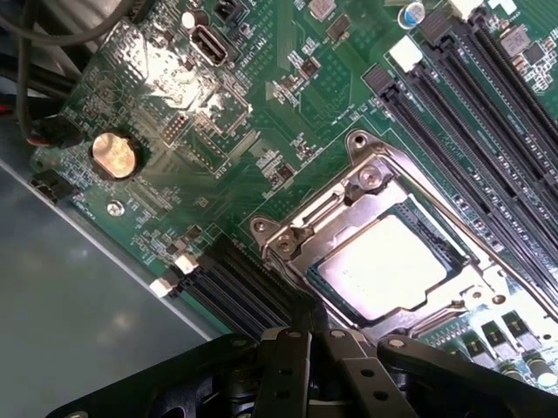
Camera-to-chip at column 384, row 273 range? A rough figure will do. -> ~0.14m
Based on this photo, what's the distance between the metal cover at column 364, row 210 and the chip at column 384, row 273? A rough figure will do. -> ~0.03m
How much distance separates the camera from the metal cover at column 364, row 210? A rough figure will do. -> ~0.14m
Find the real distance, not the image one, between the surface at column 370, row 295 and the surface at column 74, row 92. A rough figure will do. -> ~0.15m
